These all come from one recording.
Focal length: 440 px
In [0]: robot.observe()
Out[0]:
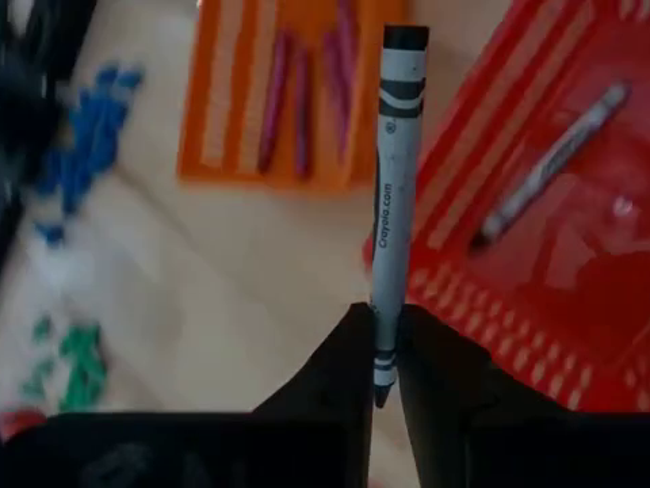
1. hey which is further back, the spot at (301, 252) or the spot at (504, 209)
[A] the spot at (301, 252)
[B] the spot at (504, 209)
[A]
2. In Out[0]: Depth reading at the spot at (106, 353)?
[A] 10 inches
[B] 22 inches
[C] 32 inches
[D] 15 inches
[D]
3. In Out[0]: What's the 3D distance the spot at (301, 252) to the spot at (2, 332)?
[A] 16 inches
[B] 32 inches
[A]
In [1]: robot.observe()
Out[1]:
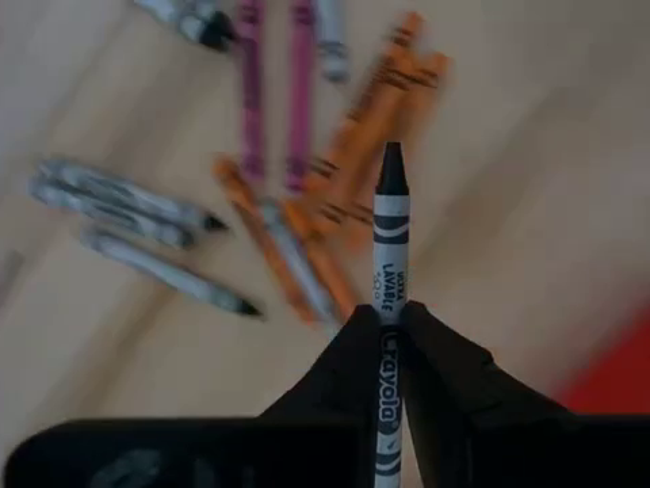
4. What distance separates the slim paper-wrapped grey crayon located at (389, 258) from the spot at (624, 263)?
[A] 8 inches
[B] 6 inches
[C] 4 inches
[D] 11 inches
[B]
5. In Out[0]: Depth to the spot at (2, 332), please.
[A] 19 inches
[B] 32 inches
[A]
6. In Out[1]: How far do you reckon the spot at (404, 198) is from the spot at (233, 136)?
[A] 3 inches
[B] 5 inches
[B]
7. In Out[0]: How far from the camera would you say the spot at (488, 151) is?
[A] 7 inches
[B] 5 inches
[A]
